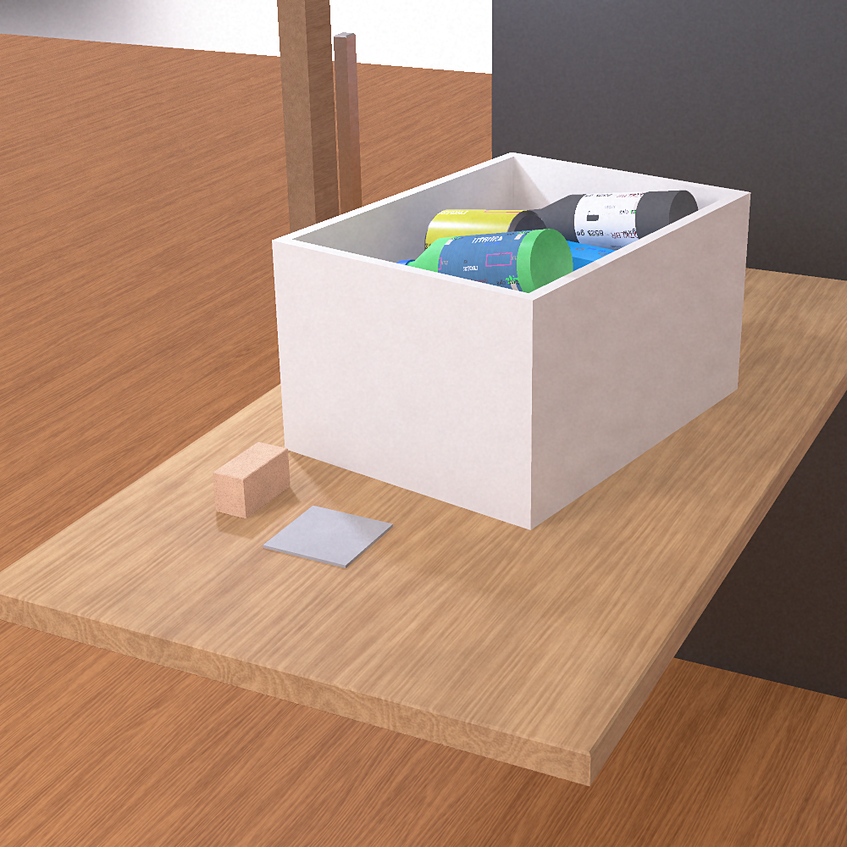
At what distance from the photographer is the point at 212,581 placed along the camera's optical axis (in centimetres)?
134.0

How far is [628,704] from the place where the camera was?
117.2 centimetres

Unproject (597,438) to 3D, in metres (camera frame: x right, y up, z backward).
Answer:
(0.164, -0.014, -1.472)

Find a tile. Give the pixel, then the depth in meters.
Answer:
(329, 536), 1.403 meters

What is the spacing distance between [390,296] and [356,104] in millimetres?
2774

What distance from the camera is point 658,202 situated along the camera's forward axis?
1585mm

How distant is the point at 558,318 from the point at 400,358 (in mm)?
163

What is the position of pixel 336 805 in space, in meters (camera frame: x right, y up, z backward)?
(-0.114, -0.501, -2.052)

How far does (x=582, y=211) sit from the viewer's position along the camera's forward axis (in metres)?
1.641

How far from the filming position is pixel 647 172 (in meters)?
2.085

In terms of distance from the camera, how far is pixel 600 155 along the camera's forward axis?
6.910ft

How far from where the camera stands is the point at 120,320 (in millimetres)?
3752

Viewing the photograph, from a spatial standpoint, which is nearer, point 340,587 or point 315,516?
point 340,587

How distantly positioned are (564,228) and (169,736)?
0.986 meters

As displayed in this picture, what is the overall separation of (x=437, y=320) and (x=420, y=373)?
0.197ft

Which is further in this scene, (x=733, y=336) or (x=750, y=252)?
(x=750, y=252)

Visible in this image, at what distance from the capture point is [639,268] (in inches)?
57.47

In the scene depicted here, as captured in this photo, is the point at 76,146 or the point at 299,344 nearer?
the point at 299,344
